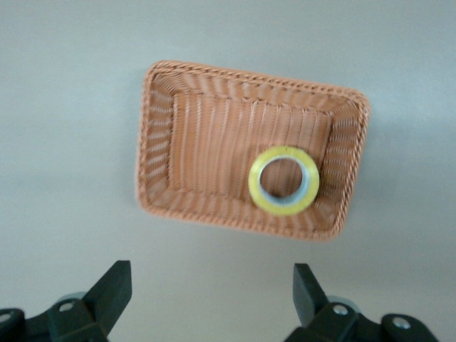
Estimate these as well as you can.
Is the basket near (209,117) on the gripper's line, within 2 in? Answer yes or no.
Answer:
No.
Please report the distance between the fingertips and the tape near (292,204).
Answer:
Roughly 12.2 in.
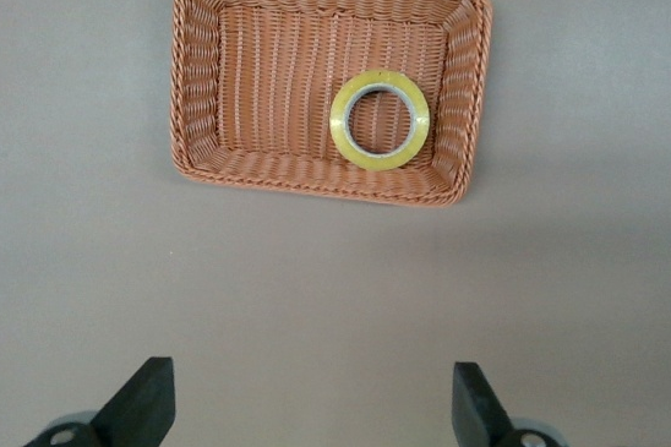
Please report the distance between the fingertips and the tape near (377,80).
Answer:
Roughly 16.8 in.
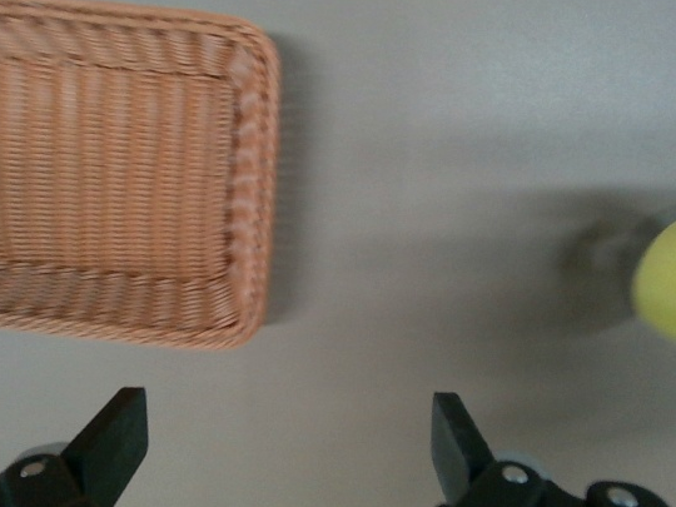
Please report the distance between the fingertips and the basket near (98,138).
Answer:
Roughly 12.9 in.
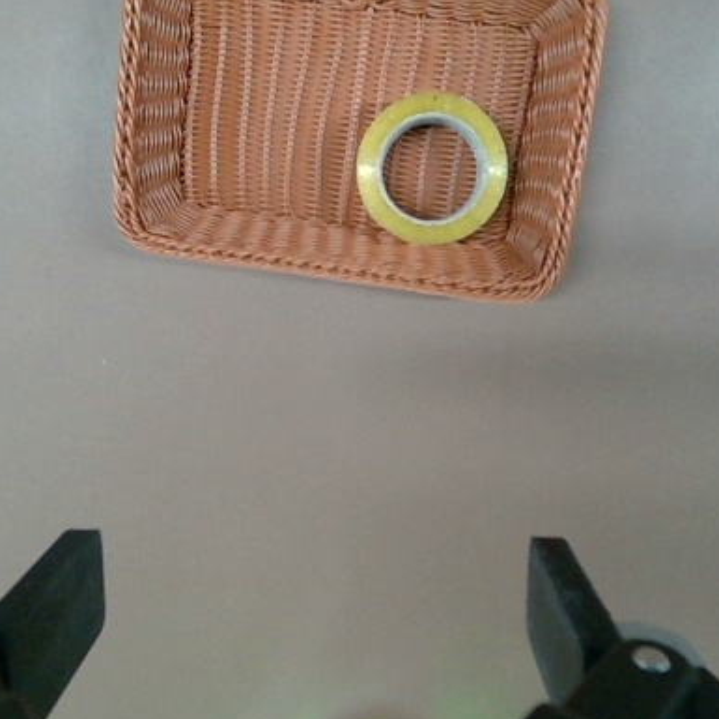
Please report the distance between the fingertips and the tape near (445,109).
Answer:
Roughly 17.1 in.
